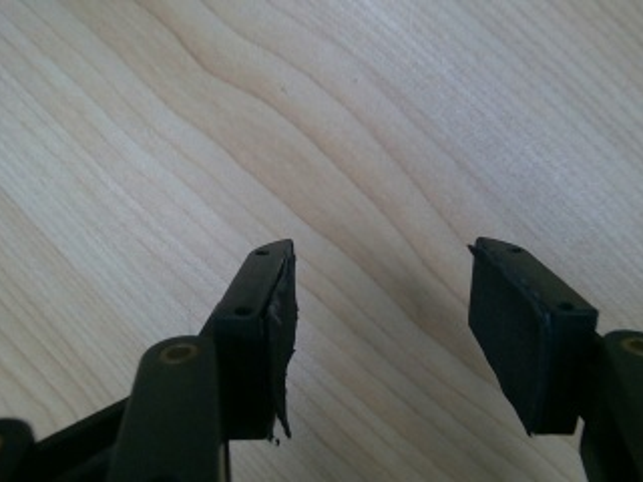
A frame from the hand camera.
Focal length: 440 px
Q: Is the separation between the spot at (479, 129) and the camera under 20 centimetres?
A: Yes
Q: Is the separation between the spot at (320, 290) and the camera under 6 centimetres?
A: No
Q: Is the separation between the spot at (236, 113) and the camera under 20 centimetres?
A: Yes
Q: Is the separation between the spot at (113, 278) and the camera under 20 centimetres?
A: Yes
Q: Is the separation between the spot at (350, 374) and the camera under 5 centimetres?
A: No
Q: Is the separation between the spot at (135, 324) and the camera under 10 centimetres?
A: No
